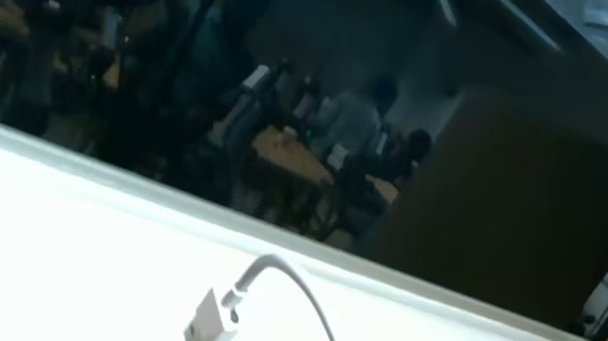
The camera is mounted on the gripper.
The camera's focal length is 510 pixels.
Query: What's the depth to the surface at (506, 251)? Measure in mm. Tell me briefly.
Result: Looking through the camera, the surface at (506, 251) is about 849 mm away.
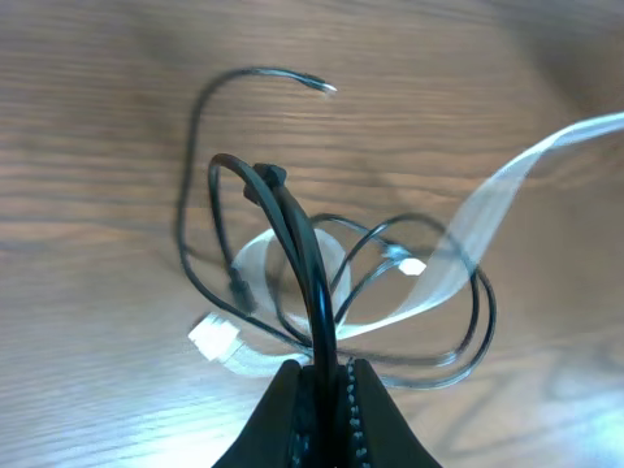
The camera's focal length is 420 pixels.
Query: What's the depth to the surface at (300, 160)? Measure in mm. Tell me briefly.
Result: Looking through the camera, the surface at (300, 160) is about 361 mm away.
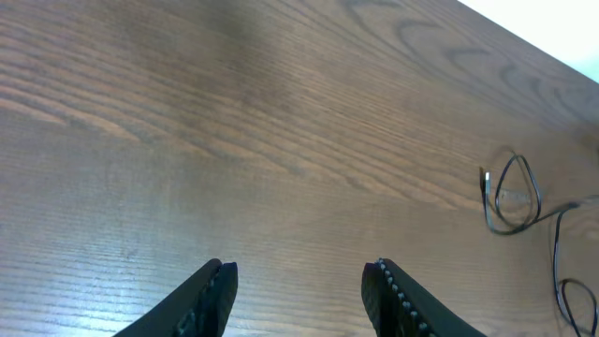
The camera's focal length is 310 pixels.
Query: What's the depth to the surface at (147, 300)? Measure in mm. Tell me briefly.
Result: Looking through the camera, the surface at (147, 300) is about 294 mm away.
